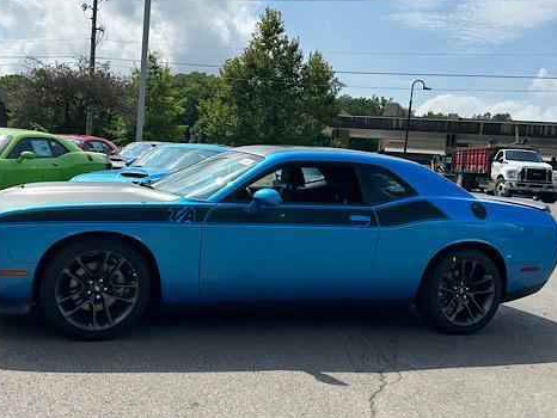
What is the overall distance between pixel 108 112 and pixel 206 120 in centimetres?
922

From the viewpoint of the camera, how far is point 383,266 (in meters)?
4.85

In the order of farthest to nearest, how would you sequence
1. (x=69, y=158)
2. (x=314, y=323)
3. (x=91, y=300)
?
1. (x=69, y=158)
2. (x=314, y=323)
3. (x=91, y=300)

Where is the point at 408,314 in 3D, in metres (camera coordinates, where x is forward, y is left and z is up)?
(5.82, -1.24, -1.01)

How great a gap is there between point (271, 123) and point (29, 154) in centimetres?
3354

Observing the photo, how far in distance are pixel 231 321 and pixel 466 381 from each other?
74.5 inches

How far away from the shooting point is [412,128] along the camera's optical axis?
5700cm

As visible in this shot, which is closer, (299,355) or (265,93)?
(299,355)

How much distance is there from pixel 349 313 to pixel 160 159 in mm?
5714

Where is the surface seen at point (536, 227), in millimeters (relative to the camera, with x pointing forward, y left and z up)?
(5354, -2252, -161)

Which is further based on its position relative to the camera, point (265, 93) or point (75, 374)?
point (265, 93)

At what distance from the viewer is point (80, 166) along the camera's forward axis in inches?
422

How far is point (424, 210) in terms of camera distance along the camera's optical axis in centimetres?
499

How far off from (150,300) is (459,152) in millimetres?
33050

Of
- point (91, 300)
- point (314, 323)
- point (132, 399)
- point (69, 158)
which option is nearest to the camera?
point (132, 399)

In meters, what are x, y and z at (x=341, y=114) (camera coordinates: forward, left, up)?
(54.19, -5.62, 8.55)

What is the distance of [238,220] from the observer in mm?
4419

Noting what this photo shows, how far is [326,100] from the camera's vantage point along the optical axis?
45.3 meters

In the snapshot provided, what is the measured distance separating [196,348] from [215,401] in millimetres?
875

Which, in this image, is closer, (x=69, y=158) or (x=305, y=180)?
(x=305, y=180)

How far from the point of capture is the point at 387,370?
13.8 feet

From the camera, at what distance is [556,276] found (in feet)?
27.3

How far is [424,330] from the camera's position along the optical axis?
5.30 m
